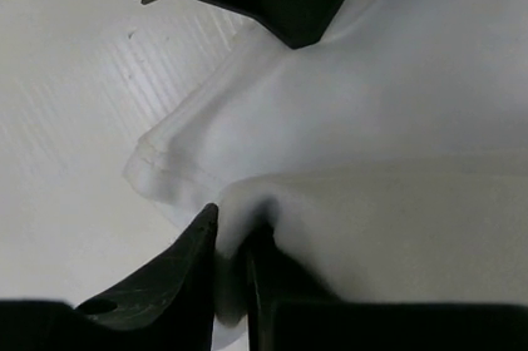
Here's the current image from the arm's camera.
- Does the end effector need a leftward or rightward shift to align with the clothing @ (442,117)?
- right
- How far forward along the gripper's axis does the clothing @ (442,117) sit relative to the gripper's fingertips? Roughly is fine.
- about 2 in
